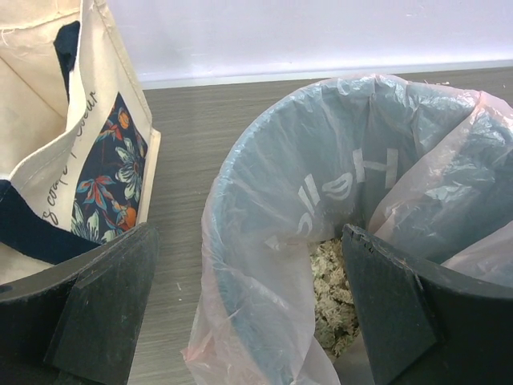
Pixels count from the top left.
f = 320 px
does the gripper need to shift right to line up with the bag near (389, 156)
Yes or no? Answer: Yes.
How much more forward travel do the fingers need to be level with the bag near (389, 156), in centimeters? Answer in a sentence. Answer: The forward offset of the bag near (389, 156) from the gripper's fingertips along the gripper's pointing direction is 13.2 centimeters.
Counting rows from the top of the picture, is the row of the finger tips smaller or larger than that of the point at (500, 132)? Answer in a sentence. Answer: The row number is larger for the finger tips.
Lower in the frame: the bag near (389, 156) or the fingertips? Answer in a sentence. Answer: The fingertips are lower in the frame.
